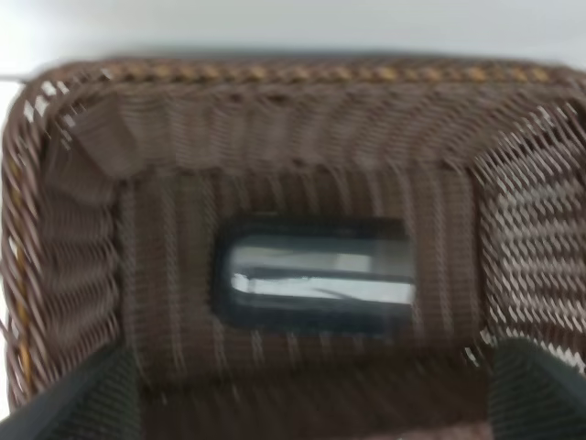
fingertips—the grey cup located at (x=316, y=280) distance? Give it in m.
0.176
